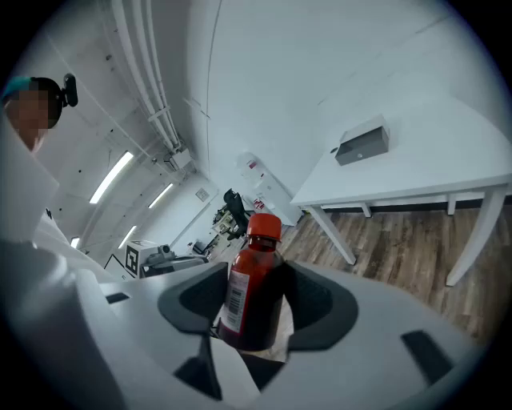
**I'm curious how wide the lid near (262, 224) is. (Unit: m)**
0.018 meters

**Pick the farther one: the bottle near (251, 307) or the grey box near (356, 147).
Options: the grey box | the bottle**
the grey box

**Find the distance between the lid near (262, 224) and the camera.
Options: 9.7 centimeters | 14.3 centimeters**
9.7 centimeters

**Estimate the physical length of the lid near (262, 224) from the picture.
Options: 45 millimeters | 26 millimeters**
26 millimeters

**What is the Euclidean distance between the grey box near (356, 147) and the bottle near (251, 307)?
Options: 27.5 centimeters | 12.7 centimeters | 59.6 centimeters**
59.6 centimeters

